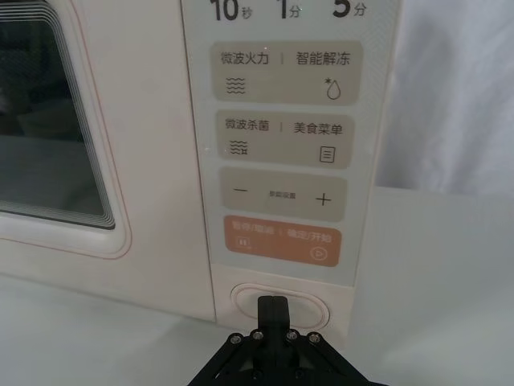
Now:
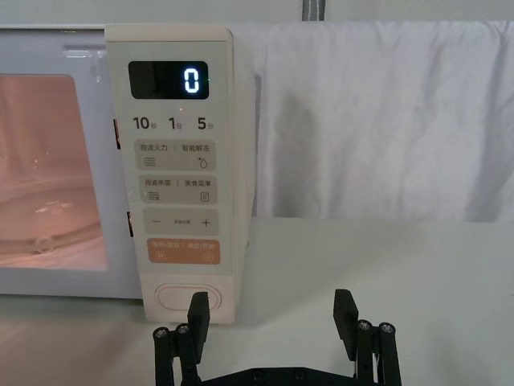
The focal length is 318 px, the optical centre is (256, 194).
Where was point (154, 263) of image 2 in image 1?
[233, 252]
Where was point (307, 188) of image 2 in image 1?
[427, 152]
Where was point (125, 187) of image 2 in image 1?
[194, 131]
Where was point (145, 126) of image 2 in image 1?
[232, 15]
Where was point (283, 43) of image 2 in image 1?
out of view
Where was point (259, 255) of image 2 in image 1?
[367, 239]
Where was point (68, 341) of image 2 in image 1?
[120, 333]
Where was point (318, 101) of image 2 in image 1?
[465, 26]
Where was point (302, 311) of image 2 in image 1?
[443, 339]
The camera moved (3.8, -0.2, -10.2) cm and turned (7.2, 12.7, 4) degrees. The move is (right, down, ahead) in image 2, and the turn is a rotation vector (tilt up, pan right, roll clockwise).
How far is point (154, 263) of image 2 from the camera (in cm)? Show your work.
In image 1: (233, 252)
Lens distortion: small
With the camera's turn undone = (233, 252) rotated by (-7.2, -12.7, -4) degrees = (164, 302)
Disparity in y = 302 - 263 = 39 px
Pixels from centre = 302 - 194 = 108 px
Depth = (focal length * move down - pixels from centre * move ahead) / disparity = (318 * (-0.2) - 108 * (-10.2)) / 39 = (-63.6 - (-1101.6)) / 39 = 1038 / 39 = 26.6 cm
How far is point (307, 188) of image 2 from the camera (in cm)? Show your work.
In image 1: (427, 152)
Lens distortion: small
With the camera's turn undone = (427, 152) rotated by (-7.2, -12.7, -4) degrees = (342, 186)
Disparity in x = 342 - 307 = 35 px
Pixels from centre = 342 - 256 = 86 px
Depth = (focal length * move right - pixels from centre * move ahead) / disparity = (318 * 3.8 - 86 * (-10.2)) / 35 = (1208.4 - (-877.2)) / 35 = 2085.6 / 35 = 59.6 cm
